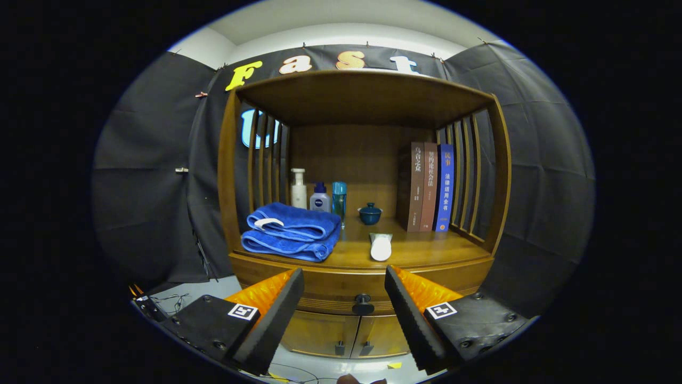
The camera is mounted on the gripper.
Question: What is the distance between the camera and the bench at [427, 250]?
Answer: Around 0.313 meters.

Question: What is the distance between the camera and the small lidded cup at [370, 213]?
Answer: Around 0.477 meters.

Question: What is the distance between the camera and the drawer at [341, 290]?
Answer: Around 0.257 meters.

